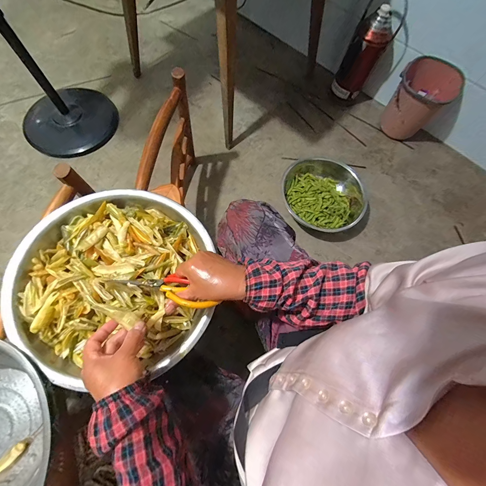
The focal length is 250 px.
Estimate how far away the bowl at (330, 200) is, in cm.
104.6
